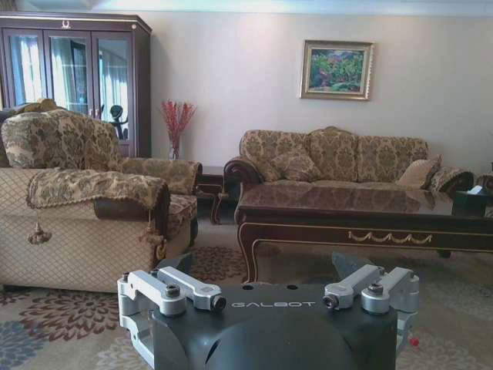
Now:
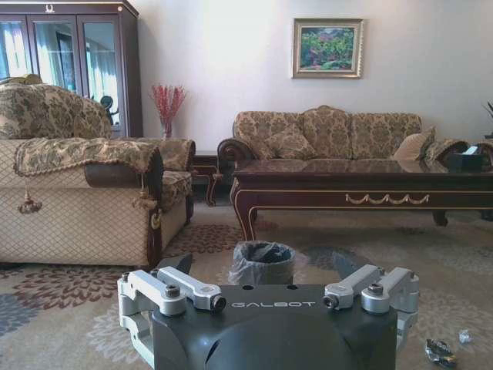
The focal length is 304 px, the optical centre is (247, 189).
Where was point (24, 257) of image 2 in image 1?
[31, 281]
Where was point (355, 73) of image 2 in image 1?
[363, 95]
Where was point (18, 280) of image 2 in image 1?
[25, 306]
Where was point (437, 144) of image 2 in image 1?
[443, 173]
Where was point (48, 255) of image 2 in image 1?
[55, 281]
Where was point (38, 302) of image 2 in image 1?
[43, 332]
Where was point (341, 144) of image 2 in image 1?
[347, 166]
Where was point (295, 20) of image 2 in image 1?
[305, 41]
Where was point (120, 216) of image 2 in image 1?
[126, 246]
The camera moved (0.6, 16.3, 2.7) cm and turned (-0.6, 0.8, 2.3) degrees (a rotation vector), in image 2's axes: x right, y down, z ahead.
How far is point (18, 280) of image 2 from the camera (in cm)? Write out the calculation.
In image 1: (25, 306)
Lens distortion: small
Without the rotation = (25, 306) rotated by (0.6, -0.8, -2.3) degrees = (24, 312)
Disparity in y = 312 - 280 = 32 px
Pixels from centre = 312 - 189 = 123 px
Depth = (focal length × move down - pixels from centre × move ahead) / disparity = (304 × 16.3 - 123 × 2.7) / 32 = (4955.2 - 332.1) / 32 = 4623.1 / 32 = 144.5 cm
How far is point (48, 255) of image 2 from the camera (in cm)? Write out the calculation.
In image 1: (55, 281)
Lens distortion: small
Without the rotation = (55, 281) rotated by (0.6, -0.8, -2.3) degrees = (53, 286)
Disparity in y = 286 - 255 = 31 px
Pixels from centre = 286 - 189 = 97 px
Depth = (focal length × move down - pixels from centre × move ahead) / disparity = (304 × 16.3 - 97 × 2.7) / 31 = (4955.2 - 261.9) / 31 = 4693.3 / 31 = 151.4 cm
